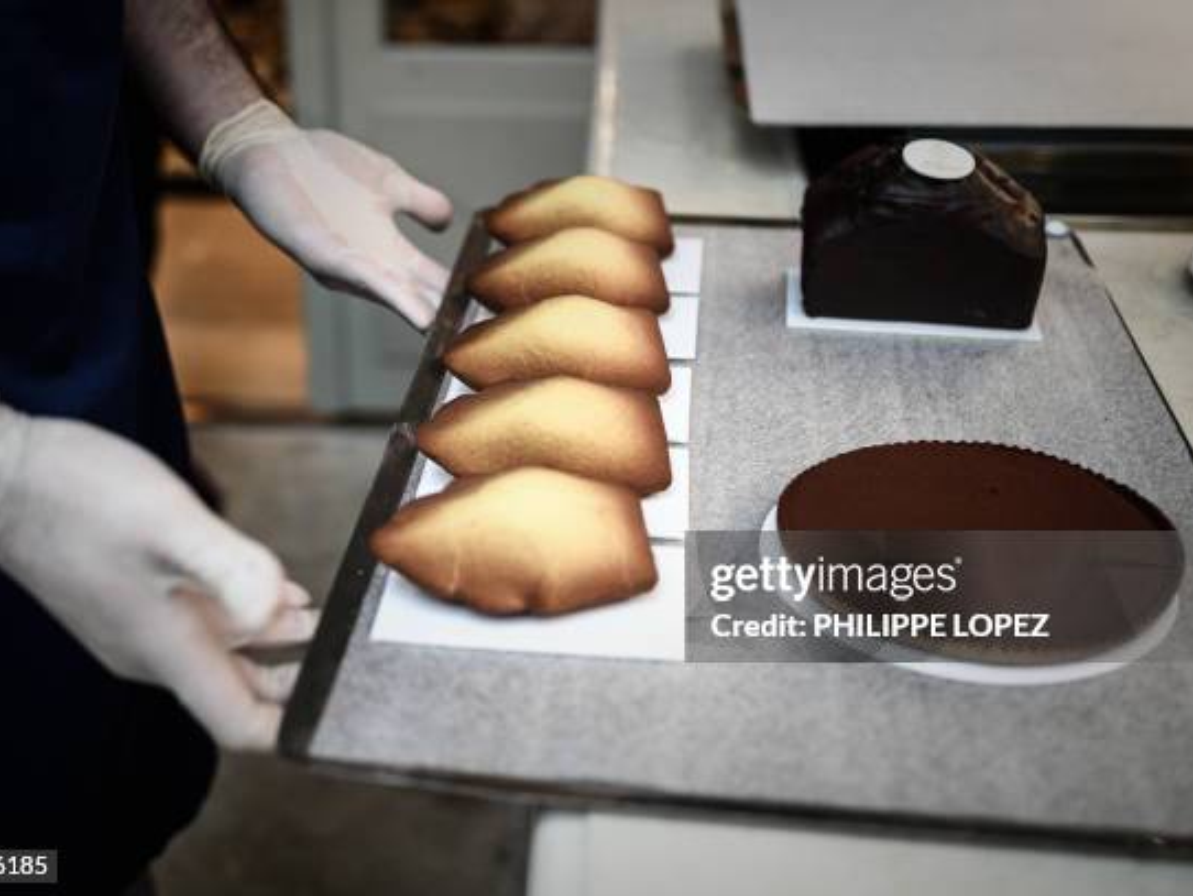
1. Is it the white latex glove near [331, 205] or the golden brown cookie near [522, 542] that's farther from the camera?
The white latex glove.
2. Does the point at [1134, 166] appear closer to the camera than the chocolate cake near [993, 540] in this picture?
No.
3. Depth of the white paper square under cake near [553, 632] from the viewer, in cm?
87.9cm.
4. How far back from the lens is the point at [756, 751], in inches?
32.6in.
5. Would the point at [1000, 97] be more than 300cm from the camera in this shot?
No.
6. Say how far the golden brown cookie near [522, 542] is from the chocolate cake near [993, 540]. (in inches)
8.3in.
